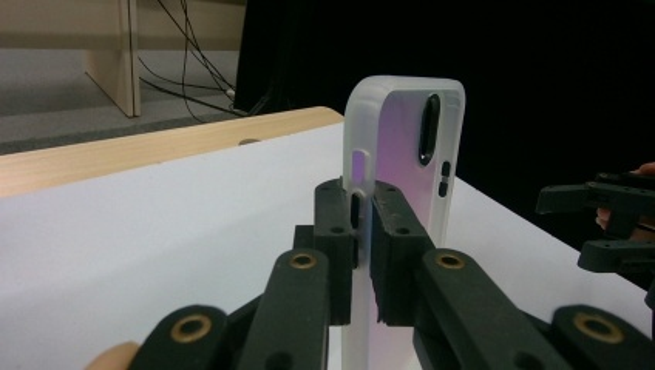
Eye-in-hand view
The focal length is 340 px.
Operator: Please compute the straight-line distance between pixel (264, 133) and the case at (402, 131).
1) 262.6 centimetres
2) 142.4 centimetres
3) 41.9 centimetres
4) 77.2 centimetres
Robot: 3
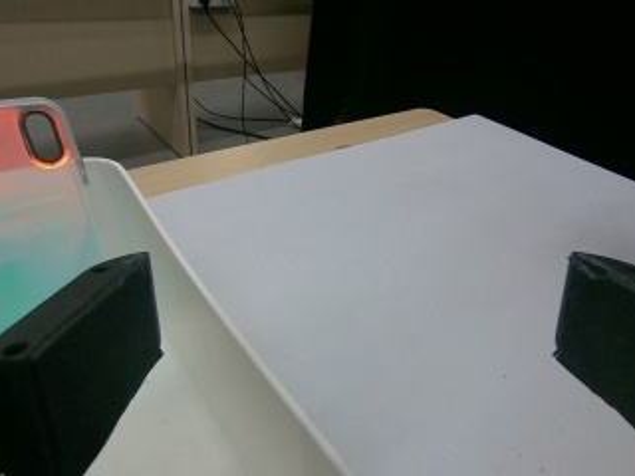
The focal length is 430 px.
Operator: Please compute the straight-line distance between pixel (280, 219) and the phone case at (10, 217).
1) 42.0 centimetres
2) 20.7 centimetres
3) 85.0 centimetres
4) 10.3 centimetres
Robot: 2
